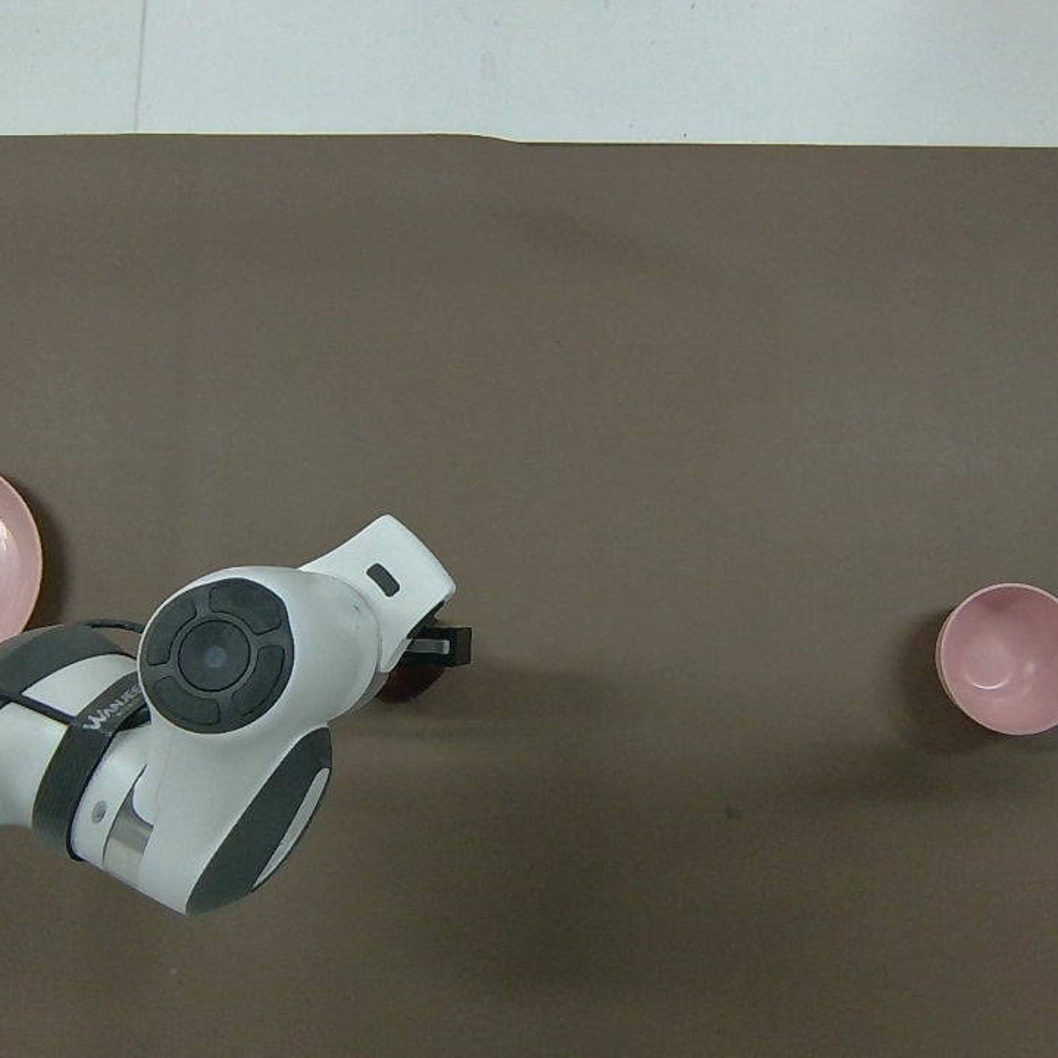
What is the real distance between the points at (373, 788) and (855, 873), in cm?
41.2
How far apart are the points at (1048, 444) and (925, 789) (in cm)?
32.4
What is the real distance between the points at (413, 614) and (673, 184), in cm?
52.5
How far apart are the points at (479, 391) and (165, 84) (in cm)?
41.8
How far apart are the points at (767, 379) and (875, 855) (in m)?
0.420
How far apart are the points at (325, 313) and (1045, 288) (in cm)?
65.5
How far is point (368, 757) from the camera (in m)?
0.854
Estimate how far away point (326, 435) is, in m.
0.891
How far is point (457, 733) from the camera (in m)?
0.857
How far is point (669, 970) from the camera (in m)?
0.829
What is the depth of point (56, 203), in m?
0.922
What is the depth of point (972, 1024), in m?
0.826
